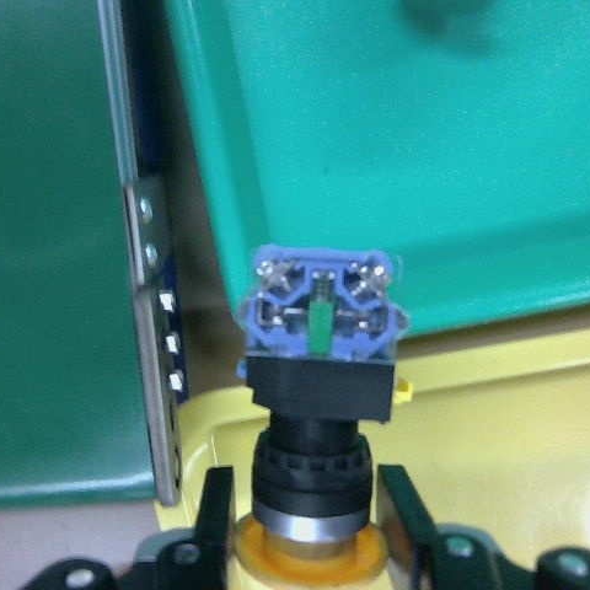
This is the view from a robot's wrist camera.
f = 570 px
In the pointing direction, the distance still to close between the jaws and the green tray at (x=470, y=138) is 8.6 cm.
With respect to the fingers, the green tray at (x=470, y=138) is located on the right.
